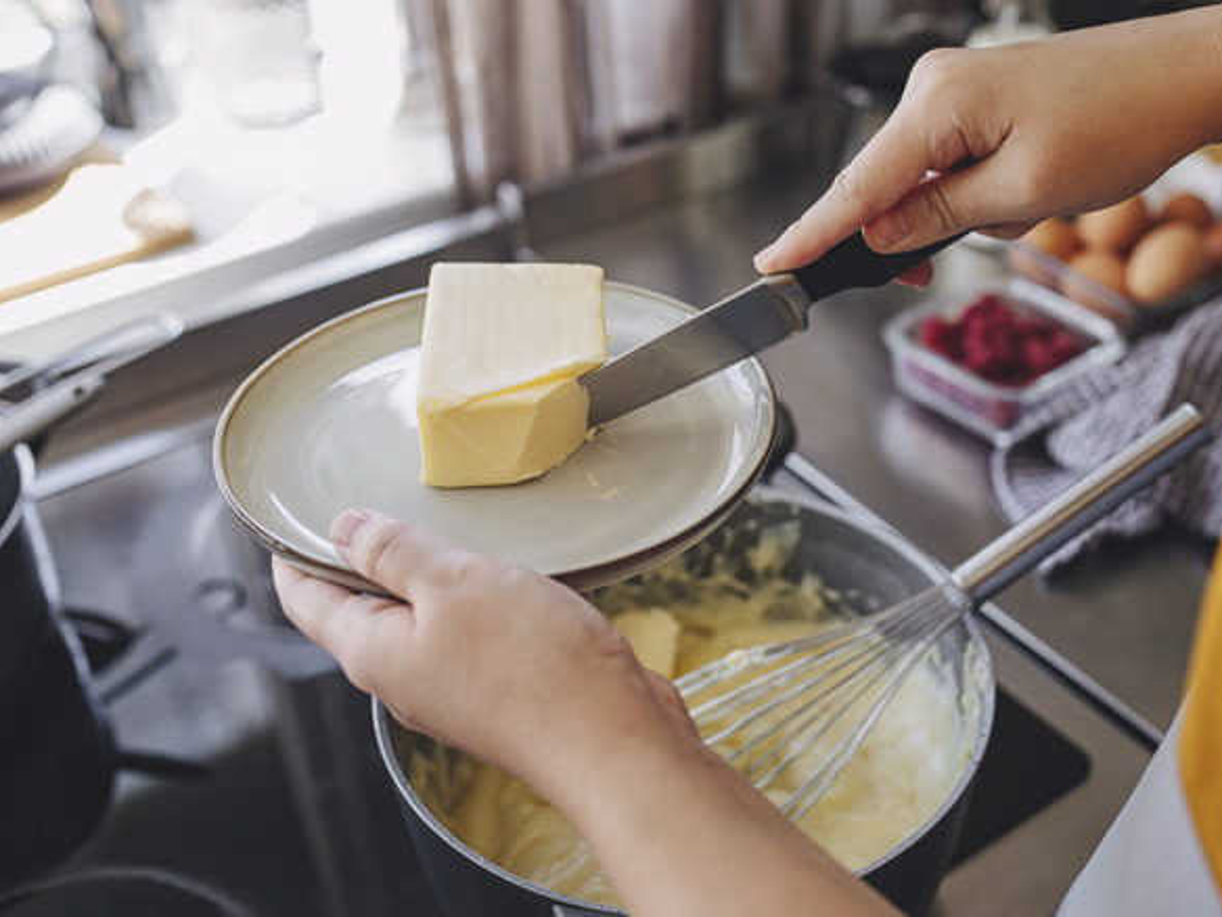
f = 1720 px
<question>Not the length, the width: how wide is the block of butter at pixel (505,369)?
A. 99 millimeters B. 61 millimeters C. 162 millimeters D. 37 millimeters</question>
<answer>B.</answer>
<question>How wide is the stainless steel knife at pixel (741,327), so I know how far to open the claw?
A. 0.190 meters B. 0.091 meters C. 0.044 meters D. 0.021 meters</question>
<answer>D.</answer>
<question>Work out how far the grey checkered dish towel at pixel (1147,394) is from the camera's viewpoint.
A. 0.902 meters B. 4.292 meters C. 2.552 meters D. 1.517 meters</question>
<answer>A.</answer>
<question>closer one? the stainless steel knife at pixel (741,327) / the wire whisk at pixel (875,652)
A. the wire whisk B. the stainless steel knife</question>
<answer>B.</answer>
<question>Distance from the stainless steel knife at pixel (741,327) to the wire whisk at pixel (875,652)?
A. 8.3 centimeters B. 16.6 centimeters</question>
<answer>B.</answer>
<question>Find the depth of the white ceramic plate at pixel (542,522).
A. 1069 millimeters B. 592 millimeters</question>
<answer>B.</answer>
